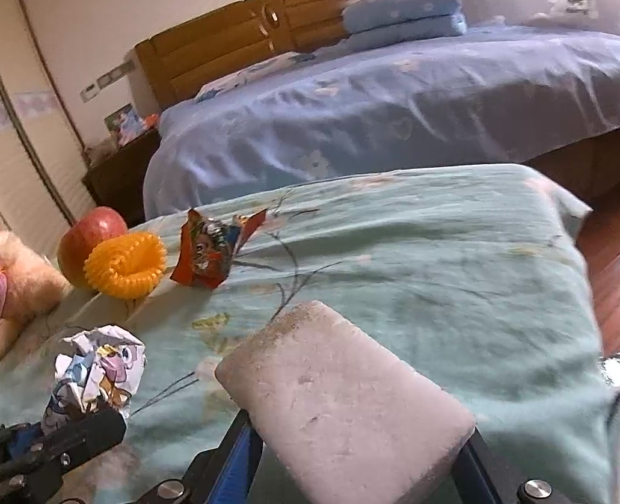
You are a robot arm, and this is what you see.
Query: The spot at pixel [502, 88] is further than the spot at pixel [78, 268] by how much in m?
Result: 0.22
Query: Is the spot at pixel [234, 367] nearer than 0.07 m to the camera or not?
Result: No
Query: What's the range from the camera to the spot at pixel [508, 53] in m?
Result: 0.59
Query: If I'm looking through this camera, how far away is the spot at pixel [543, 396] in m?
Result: 0.11
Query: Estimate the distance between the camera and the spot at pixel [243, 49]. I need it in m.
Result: 2.13
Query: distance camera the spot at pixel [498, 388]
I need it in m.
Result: 0.13
